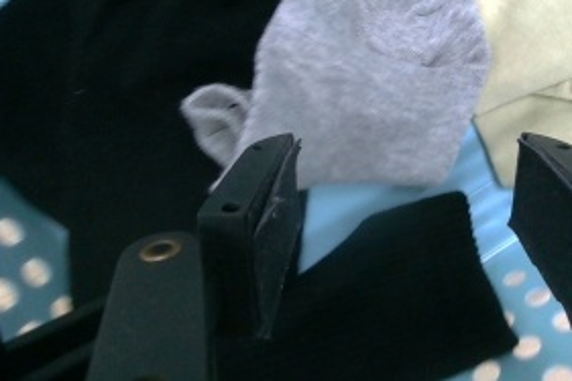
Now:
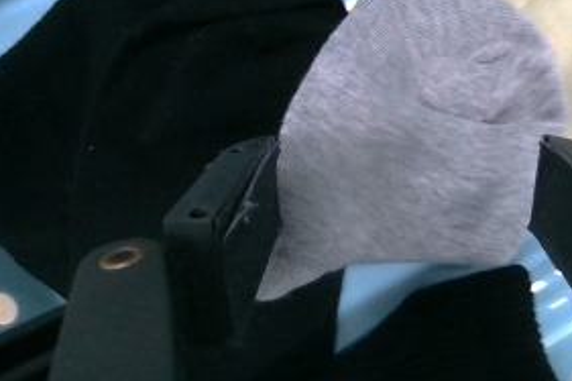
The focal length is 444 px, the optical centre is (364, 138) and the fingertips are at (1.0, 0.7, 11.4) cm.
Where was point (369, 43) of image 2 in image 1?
out of view
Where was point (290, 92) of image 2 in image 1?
[254, 37]
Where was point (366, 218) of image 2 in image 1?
[325, 143]
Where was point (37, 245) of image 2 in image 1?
[35, 176]
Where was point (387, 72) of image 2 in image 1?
[341, 20]
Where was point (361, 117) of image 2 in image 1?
[320, 56]
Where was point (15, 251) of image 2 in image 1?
[16, 181]
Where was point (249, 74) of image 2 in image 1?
[215, 24]
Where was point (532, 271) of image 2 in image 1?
[469, 195]
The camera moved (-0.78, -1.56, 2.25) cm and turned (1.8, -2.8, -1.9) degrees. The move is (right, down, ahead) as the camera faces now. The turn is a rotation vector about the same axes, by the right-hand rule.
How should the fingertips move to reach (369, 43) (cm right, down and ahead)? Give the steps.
Match in image 1: out of view, so can't triangulate
Estimated depth ≈ 12.0 cm
Right of the camera = (x − centre x) × depth / focal length = (369 − 364) × 12.0 / 444 = 0.1 cm
Down from the camera = (y − centre y) × depth / focal length = (43 − 138) × 12.0 / 444 = -2.6 cm
Offset = (right, down, depth) − fingertips = (0.1, -2.6, 12.0) − (1.0, 0.7, 11.4) = (-0.9, -3.3, 0.6) cm
Is that point where the fingertips would close? no
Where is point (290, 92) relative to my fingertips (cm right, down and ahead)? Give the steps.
Match in image 1: (254, 37)
Lens distortion: small
Corrected for the turn = (254, 37) rotated by (-1.8, 2.8, 1.9) degrees = (281, 49)
Disparity in y = 49 − 92 = -43 px
Pixels from centre = 49 − 138 = -89 px
Depth = (focal length × move down − pixels from centre × move ahead) / disparity = (444 × (-1.56) − (-89) × 2.25) / (-43) = (-692.64 − (-200.25)) / (-43) = -492.39 / (-43) = 11.5 cm
Right of the camera = (x − centre x) × depth / focal length = (290 − 364) × 11.5 / 444 = -1.9 cm
Down from the camera = (y − centre y) × depth / focal length = (92 − 138) × 11.5 / 444 = -1.2 cm
Offset = (right, down, depth) − fingertips = (-1.9, -1.2, 11.5) − (1.0, 0.7, 11.4) = (-2.9, -1.9, 0.1) cm
Is that point where the fingertips would close? no
